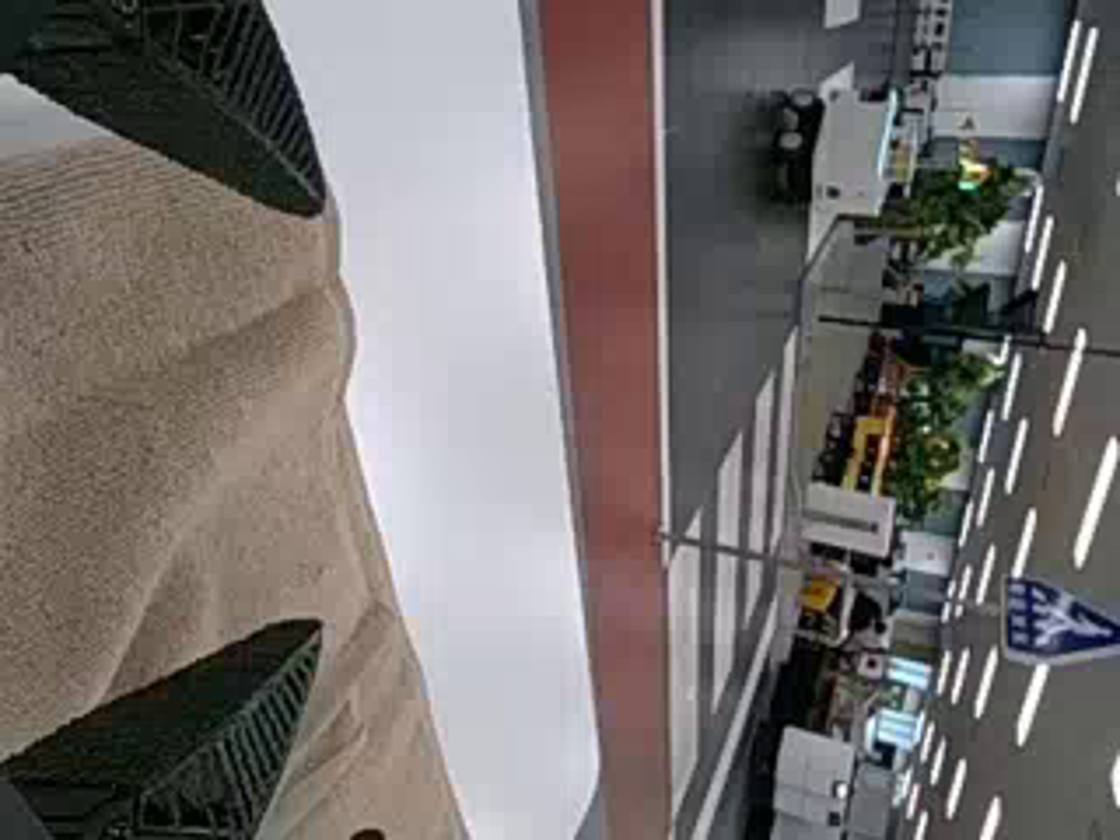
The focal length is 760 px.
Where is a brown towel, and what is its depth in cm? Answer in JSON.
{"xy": [190, 530], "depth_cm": 25.5}
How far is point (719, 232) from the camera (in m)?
4.018
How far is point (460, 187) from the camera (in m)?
0.413
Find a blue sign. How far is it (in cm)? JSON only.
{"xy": [1058, 631], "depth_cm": 288.8}
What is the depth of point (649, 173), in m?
2.999
